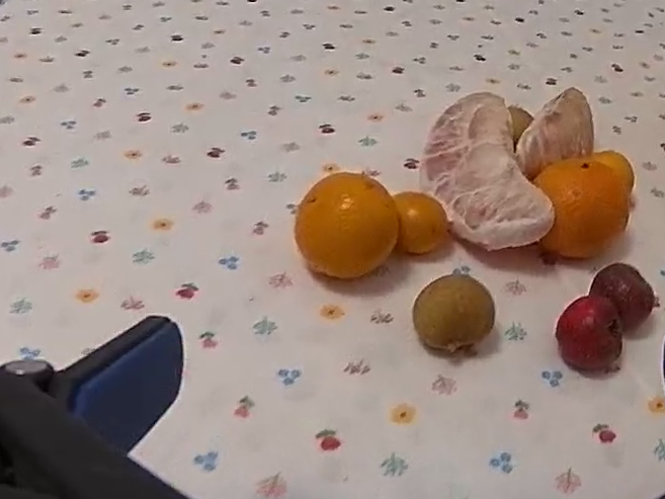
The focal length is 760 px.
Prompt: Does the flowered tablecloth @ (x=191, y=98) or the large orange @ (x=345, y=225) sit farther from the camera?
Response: The flowered tablecloth

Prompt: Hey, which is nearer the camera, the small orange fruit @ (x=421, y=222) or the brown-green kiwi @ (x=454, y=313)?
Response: The brown-green kiwi

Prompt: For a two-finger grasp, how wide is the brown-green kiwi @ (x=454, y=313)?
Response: 2.8 centimetres

